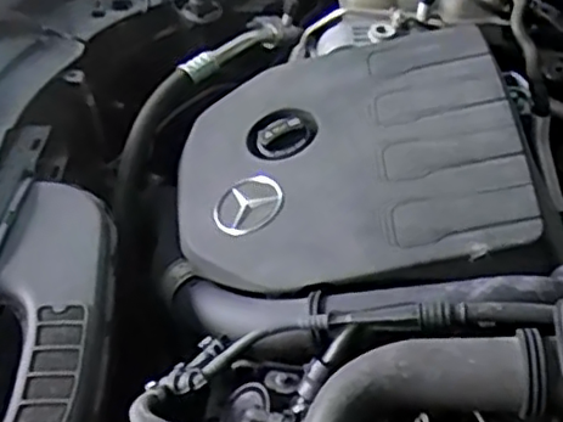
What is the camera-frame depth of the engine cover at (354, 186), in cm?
70.3
